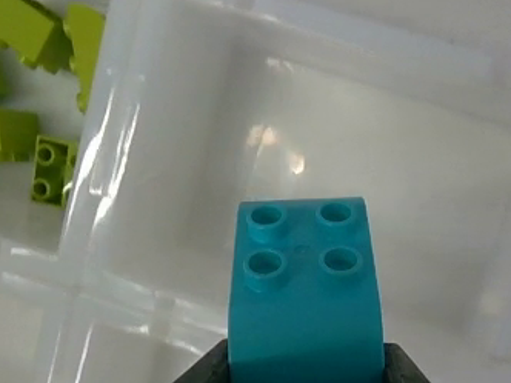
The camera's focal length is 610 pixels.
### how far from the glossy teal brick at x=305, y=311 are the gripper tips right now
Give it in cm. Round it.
2 centimeters

